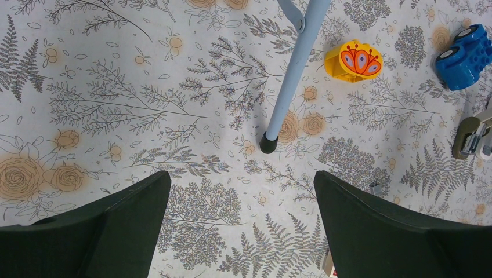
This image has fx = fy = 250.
approach-axis distance from the jaw tips to the stapler at pixel 471,136 - 168 mm
the stapler at pixel 471,136 left/right of gripper - right
